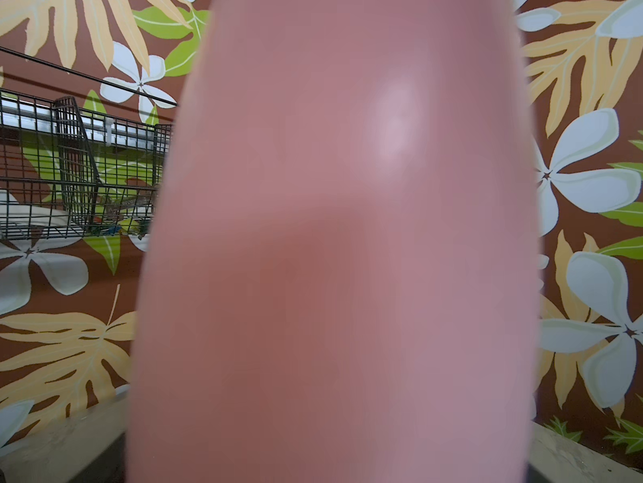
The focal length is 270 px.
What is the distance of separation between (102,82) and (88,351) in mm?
373

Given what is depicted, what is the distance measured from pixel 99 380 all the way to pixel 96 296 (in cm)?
13.7

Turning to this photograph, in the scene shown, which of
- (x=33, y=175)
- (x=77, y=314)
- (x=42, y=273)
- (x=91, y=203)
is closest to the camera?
(x=91, y=203)

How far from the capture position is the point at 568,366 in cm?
53.1

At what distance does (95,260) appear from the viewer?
39.0cm

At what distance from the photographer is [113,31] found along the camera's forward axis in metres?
0.35

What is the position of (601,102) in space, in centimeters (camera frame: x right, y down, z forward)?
(46.4, -21.7, 46.6)

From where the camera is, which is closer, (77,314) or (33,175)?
(33,175)

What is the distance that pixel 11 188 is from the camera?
0.994 ft

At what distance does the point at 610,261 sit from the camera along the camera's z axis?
0.48 meters

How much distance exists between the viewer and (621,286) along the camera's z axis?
47.6cm

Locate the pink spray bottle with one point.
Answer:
[335,259]

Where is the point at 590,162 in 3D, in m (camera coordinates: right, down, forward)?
(0.460, -0.127, 0.481)

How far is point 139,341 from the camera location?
0.192 ft

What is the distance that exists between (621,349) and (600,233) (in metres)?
0.19

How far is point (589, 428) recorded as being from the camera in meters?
0.53

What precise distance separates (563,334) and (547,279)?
3.95 inches

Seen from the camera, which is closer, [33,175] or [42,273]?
[33,175]
